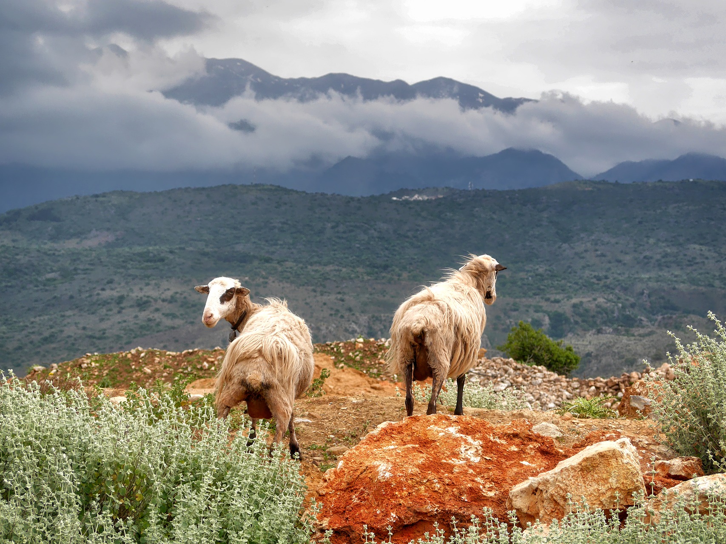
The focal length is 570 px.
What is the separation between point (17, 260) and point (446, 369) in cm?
6110

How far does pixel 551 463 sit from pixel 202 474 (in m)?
3.17

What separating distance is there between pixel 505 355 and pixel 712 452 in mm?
19361

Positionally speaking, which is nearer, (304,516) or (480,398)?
(304,516)

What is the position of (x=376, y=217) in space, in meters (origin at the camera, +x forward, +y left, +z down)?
(72.86, -1.74, -6.92)

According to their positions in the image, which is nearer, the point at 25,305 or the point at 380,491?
the point at 380,491

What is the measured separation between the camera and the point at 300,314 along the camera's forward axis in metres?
44.6

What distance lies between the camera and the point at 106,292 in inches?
2072

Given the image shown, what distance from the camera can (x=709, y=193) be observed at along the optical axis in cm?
7247

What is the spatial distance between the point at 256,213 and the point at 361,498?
7283cm

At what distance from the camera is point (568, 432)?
7393 millimetres

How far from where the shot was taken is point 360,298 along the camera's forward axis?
50.0 metres

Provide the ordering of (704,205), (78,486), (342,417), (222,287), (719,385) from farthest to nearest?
(704,205) > (342,417) > (222,287) > (719,385) > (78,486)

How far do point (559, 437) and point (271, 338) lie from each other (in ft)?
12.1

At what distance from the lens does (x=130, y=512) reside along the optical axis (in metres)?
4.40

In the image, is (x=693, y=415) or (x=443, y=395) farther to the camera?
(x=443, y=395)

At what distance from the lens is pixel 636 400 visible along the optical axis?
1045cm

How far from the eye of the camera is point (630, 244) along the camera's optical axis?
213ft

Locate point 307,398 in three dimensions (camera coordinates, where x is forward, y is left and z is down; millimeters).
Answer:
(12846, 1253, 2848)

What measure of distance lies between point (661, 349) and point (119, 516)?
34.7m

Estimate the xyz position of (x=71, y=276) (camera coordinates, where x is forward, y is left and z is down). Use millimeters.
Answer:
(55788, 28416, 438)

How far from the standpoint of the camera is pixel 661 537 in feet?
12.3

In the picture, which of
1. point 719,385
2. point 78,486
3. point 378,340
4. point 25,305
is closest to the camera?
point 78,486
